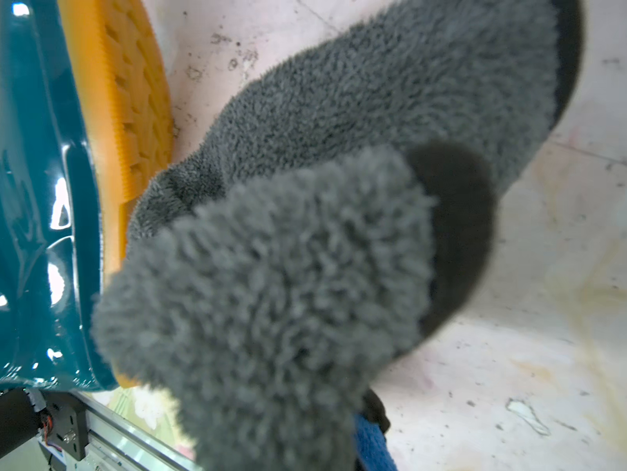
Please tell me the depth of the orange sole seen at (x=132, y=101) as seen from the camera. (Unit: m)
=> About 0.105 m from the camera.
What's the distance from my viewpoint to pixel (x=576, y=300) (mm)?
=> 127 mm from the camera.
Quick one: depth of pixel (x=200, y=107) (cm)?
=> Somewhere near 17.3 cm.
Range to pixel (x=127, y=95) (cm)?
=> 10.1 cm.
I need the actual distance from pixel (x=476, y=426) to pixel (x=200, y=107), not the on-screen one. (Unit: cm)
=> ~24.0 cm
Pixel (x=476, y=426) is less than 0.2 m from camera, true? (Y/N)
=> Y
